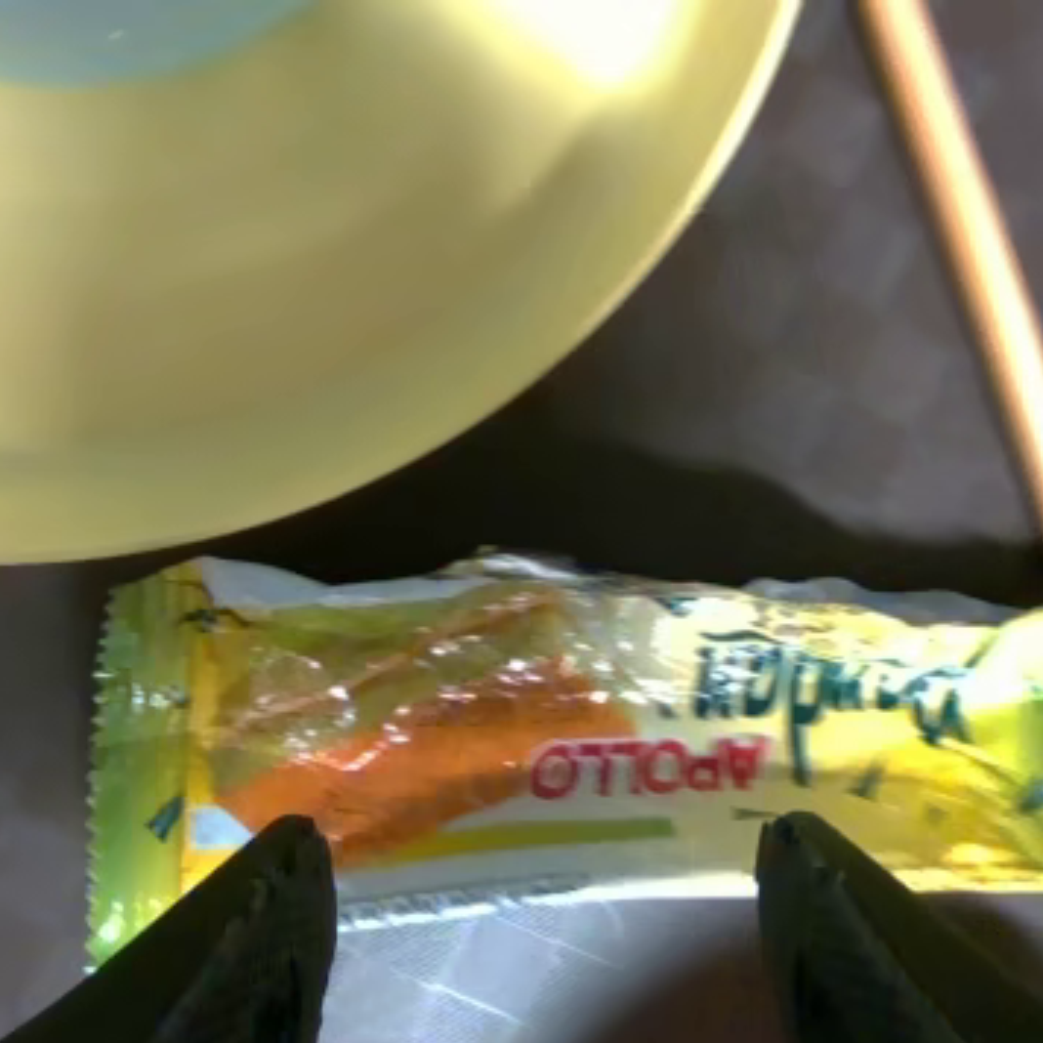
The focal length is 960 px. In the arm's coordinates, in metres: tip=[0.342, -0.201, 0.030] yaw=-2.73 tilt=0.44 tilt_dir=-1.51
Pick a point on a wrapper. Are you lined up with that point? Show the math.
Wrapper: at (534, 728)
Where the gripper would land: (492, 777)
Error right in the picture ≈ 0.006 m
Error up in the picture ≈ 0.006 m
Picture right, in the arm's axes = (cos(yaw), sin(yaw)) = (cos(-2.73), sin(-2.73)) = (-0.916, -0.400)
Picture up, in the arm's axes = (-sin(yaw), cos(yaw)) = (0.400, -0.916)
Move = error right × picture right + error up × picture up = 0.006 × (-0.916, -0.400) + 0.006 × (0.400, -0.916) = (-0.003, -0.008) m
New position = tip + move = (0.342, -0.201) + (-0.003, -0.008) = (0.339, -0.209) m
Length of the move = √((-0.003)² + (-0.008)²) = 0.009 m
Lined up (within 0.02 m)? 0.009 < 0.02, so yes
